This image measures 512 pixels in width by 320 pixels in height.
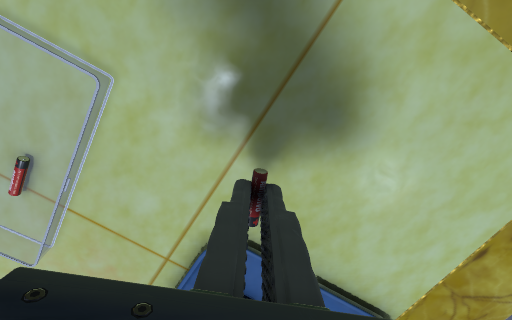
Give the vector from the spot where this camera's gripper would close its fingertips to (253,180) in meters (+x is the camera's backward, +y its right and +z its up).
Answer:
(0.011, -0.002, 0.013)

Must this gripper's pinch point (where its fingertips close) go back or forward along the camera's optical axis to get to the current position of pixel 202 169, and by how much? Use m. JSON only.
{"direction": "forward", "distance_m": 0.079}

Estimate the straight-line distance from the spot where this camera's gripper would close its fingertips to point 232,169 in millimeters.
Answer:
83

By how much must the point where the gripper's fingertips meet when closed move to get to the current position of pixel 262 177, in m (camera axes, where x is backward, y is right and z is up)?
(0.013, 0.004, 0.015)

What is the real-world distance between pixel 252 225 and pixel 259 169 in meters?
0.042

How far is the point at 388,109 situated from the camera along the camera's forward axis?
0.851 feet

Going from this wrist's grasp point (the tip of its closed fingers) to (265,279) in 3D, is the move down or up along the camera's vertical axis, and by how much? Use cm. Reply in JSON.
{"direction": "down", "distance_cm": 2.4}

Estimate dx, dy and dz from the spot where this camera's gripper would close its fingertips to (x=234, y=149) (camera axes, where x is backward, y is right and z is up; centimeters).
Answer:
(-7.0, -2.1, 3.7)

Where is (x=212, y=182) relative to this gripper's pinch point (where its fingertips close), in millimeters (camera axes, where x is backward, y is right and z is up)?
(-84, -44, 4)

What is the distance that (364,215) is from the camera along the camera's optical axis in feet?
0.984

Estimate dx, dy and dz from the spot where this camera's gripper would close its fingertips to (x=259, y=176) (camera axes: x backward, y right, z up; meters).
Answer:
(0.014, 0.002, 0.016)

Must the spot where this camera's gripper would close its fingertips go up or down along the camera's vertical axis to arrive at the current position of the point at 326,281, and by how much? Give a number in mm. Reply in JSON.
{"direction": "down", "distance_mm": 116}

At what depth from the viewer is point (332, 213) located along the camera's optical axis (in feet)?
0.984

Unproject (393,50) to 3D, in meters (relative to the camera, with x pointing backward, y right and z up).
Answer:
(-0.241, 0.117, 0.093)

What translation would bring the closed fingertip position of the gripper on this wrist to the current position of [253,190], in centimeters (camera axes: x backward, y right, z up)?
(0.9, -0.2, 0.6)

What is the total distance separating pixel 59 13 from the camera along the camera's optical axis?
237 mm

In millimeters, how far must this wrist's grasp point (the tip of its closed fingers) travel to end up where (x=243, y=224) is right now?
70

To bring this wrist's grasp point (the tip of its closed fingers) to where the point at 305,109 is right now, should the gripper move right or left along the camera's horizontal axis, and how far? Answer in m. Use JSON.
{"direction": "right", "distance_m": 0.046}
